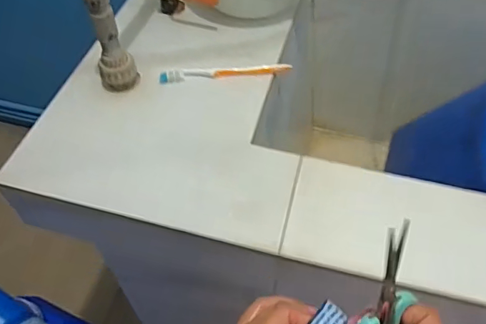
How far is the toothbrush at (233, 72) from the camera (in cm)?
62.2
